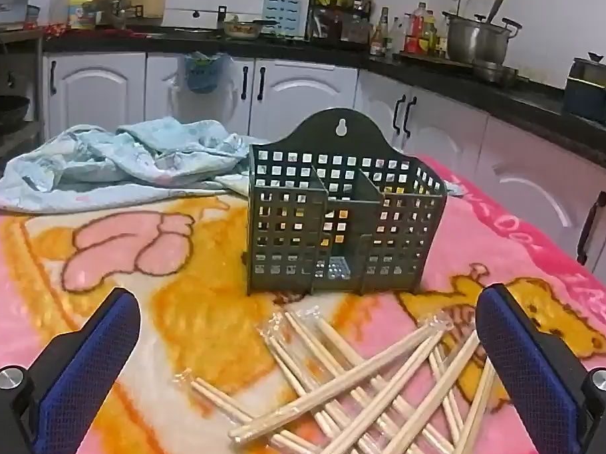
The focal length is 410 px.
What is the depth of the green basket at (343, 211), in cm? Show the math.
Real span ~ 17.5 cm
Edges: (345, 290), (347, 109)
Span in the image = sqrt((347 - 345)**2 + (290 - 109)**2) = 181 px
Distance = focal length * real span / span in the image = 410 * 17.5 / 181 = 39.6 cm
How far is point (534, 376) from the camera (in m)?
0.074
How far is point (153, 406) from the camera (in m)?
0.227
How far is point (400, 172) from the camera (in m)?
0.419
